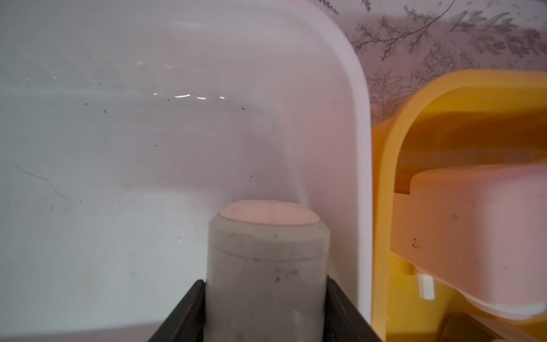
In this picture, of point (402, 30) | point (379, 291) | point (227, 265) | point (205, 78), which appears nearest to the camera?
point (227, 265)

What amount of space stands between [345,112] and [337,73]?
0.018 m

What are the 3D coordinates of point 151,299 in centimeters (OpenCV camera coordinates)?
(-8.8, 8.7, 14.6)

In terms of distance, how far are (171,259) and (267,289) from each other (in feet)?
0.360

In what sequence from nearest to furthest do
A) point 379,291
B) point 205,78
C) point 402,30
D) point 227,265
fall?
point 227,265
point 379,291
point 205,78
point 402,30

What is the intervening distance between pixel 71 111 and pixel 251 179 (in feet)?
0.440

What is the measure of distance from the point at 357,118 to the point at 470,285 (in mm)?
103

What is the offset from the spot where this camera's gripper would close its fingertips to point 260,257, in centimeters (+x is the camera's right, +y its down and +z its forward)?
(-0.2, -2.4, -2.8)

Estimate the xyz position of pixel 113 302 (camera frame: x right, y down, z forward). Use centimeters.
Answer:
(-11.5, 8.8, 14.3)

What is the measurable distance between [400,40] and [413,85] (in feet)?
0.120

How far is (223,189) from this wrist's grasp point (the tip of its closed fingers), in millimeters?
75

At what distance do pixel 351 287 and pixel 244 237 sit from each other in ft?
0.210

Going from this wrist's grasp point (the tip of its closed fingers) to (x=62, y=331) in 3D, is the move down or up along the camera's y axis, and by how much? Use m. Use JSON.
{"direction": "down", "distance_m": 0.056}

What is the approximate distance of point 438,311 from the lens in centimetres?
17.6

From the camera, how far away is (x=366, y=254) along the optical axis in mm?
90

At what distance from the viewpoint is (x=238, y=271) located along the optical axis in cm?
6.9

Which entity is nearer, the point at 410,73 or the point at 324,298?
the point at 324,298

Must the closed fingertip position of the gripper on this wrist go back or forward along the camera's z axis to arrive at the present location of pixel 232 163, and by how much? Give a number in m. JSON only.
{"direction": "forward", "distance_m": 0.053}

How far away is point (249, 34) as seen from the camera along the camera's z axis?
9.3 centimetres

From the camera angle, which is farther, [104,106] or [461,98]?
[104,106]

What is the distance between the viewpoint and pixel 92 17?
3.40 inches

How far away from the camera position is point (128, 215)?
0.141m

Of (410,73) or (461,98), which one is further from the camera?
(410,73)

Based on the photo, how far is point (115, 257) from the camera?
14.2 cm

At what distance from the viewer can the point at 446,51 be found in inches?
6.56

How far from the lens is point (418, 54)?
6.45 inches

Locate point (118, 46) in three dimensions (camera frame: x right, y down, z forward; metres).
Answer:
(-0.079, -0.066, 0.102)
